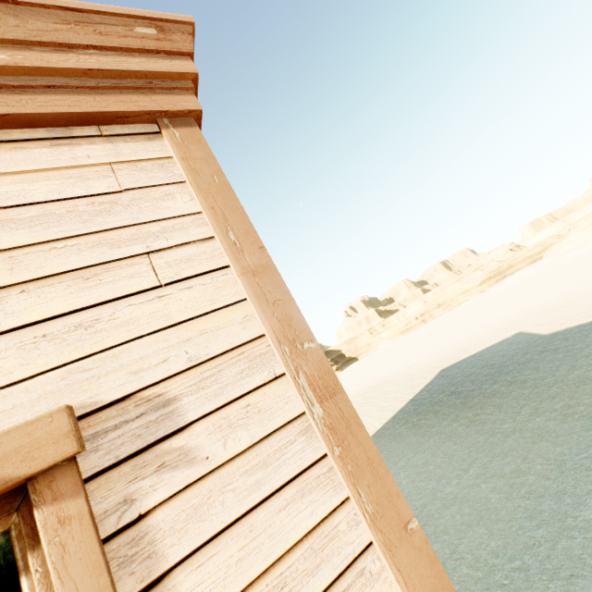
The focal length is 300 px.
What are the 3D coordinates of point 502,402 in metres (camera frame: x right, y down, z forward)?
(9.06, 4.68, 12.97)

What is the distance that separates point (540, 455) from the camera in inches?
334

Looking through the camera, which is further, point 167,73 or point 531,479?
point 531,479

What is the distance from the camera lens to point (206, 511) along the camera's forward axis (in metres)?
0.89

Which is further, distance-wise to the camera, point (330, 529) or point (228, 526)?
point (330, 529)

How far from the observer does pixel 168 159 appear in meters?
1.39

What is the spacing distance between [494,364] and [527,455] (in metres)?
11.3

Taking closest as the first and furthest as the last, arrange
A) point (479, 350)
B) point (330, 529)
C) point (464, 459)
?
point (330, 529), point (464, 459), point (479, 350)

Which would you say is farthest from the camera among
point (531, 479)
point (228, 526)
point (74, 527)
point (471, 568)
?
point (531, 479)

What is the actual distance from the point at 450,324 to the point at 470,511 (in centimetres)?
5373

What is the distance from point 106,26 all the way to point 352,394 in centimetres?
3928

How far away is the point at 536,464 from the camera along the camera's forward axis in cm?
823

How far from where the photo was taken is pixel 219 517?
0.89 m

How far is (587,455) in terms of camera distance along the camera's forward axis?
24.8 feet

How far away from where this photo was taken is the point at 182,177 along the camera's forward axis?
4.52ft

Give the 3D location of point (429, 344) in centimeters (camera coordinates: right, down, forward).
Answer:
(1990, 723, 4406)

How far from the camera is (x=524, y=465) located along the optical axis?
8.43 m

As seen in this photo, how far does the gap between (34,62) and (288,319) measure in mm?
1483

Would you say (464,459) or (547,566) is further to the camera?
(464,459)

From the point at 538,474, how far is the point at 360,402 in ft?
74.5

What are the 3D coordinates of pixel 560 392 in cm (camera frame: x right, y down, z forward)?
(1002, 367, 1123)

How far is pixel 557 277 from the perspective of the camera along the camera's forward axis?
40094 mm

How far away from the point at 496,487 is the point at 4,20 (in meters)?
11.7
